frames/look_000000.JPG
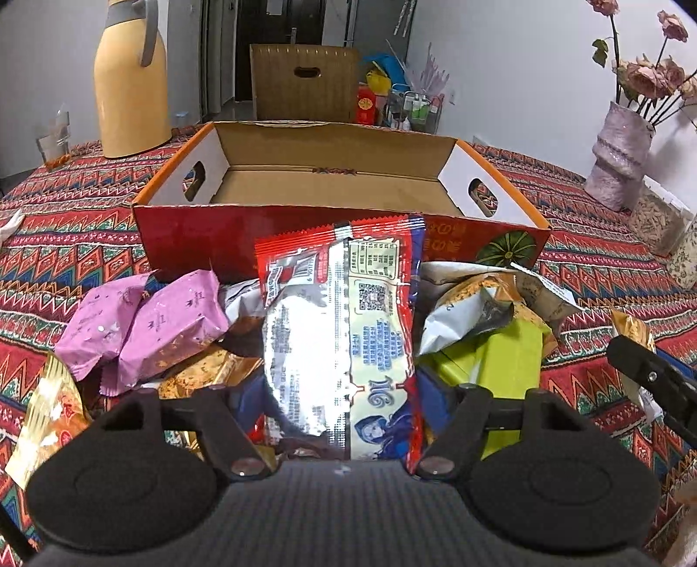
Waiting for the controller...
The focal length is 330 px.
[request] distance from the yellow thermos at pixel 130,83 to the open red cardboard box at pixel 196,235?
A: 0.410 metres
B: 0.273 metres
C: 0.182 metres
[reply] A: 0.410 metres
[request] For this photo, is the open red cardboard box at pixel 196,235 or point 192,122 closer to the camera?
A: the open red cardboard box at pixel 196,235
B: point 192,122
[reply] A: the open red cardboard box at pixel 196,235
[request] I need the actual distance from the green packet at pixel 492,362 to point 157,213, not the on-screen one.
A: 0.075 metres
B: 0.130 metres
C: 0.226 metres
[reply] C: 0.226 metres
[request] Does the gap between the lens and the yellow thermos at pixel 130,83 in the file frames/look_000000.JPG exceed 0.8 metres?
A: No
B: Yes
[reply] A: No
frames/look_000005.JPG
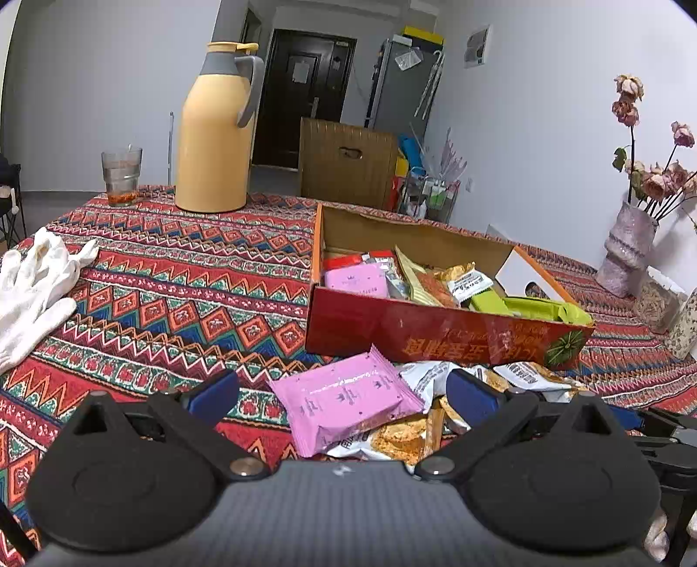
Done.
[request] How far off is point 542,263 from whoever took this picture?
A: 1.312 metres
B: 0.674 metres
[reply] B: 0.674 metres
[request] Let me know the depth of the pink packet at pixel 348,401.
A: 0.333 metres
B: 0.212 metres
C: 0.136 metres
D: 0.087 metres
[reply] B: 0.212 metres
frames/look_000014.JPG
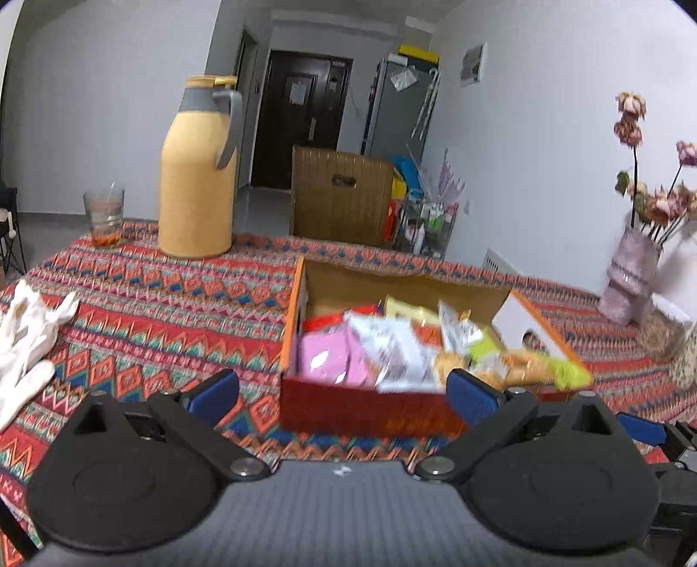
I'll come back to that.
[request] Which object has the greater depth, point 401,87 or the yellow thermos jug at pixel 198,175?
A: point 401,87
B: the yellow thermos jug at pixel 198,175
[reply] A: point 401,87
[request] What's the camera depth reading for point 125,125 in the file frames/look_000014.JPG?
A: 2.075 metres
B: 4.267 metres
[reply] A: 2.075 metres
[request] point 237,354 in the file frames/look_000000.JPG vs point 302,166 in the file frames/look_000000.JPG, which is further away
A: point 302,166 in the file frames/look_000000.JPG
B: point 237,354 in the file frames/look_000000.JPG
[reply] A: point 302,166 in the file frames/look_000000.JPG
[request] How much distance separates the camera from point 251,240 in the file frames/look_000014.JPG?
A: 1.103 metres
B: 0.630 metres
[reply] B: 0.630 metres
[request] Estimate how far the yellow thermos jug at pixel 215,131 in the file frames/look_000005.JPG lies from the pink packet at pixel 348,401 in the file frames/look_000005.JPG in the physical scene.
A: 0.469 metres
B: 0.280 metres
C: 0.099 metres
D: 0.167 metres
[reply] A: 0.469 metres
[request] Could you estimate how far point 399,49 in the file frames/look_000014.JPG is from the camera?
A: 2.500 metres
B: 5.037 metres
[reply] A: 2.500 metres
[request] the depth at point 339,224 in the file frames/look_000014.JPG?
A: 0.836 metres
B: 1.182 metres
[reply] B: 1.182 metres
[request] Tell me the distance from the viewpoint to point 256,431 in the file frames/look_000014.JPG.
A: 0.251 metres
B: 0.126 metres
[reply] A: 0.251 metres
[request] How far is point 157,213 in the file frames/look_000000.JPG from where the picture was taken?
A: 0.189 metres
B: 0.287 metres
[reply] A: 0.189 metres
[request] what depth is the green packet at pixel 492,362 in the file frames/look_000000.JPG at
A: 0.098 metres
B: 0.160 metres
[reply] B: 0.160 metres
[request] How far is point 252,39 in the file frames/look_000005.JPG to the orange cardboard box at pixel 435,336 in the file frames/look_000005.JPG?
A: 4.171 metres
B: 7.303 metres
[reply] A: 4.171 metres
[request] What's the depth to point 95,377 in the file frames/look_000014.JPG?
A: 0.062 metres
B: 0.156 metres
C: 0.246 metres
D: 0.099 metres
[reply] C: 0.246 metres
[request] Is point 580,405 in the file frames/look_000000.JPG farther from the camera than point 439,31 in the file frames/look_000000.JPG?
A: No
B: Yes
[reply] A: No
